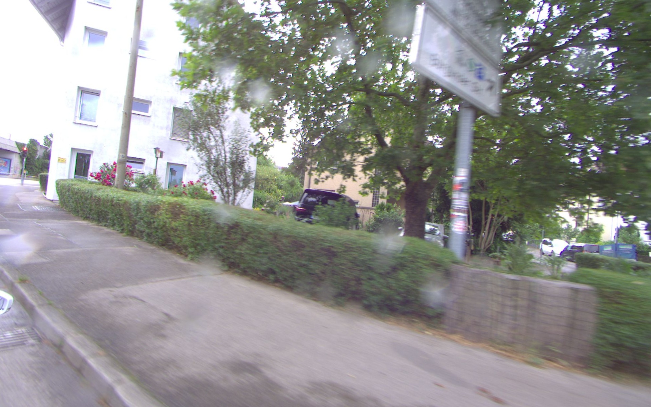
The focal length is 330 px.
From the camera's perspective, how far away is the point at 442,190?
24778mm

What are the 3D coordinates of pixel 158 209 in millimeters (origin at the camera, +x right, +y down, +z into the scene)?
(-3643, -63, 7220)

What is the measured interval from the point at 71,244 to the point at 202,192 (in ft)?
14.0

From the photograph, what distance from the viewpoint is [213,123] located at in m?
10.1

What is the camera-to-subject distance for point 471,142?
4603 millimetres

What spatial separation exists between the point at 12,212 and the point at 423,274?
12.2 m

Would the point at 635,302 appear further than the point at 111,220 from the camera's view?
No

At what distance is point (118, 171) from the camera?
34.9 ft

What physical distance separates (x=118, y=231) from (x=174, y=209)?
3.14 meters

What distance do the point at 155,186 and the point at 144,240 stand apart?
442 centimetres

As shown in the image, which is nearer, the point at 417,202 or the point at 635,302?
the point at 635,302

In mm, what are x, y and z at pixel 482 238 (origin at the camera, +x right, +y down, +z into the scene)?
(10028, 1621, 21579)

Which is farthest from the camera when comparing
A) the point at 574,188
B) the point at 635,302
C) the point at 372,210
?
the point at 372,210

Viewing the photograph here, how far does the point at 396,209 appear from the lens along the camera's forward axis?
29711mm

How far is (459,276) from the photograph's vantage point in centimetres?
417

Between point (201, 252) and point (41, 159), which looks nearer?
point (201, 252)

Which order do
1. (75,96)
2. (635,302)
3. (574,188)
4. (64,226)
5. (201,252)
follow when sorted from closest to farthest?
(635,302) < (201,252) < (574,188) < (64,226) < (75,96)

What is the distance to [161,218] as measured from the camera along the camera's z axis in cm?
712

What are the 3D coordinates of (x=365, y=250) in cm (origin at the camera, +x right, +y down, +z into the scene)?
(50, 47, 439)

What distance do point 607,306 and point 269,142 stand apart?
30.7ft

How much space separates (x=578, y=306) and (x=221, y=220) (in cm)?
508

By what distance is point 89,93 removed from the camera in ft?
51.6

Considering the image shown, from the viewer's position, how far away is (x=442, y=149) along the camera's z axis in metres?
6.79
